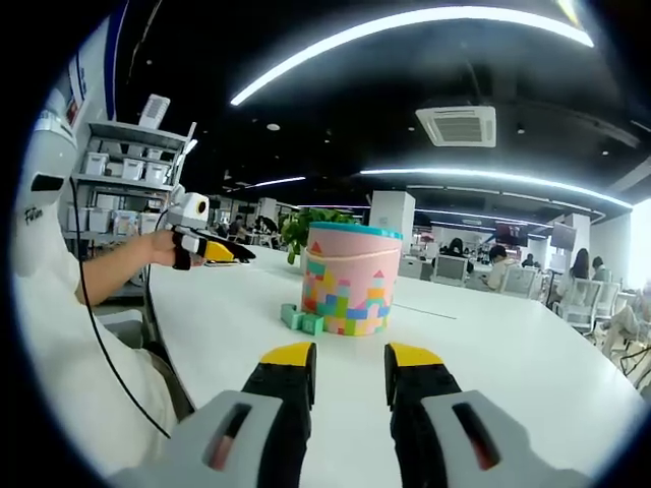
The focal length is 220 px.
[INFO] depth at the surface at (338,239): 0.373m.
[INFO] depth at the surface at (381,190): 5.321m.
[INFO] depth at the surface at (285,339): 0.326m.
[INFO] depth at the surface at (340,251): 0.372m.
[INFO] depth at the surface at (491,186): 3.913m.
[INFO] depth at the surface at (354,324): 0.376m.
[INFO] the surface at (183,283) distance to camera: 0.486m.
[INFO] Euclidean distance the surface at (338,239) to the surface at (354,324): 0.160m.
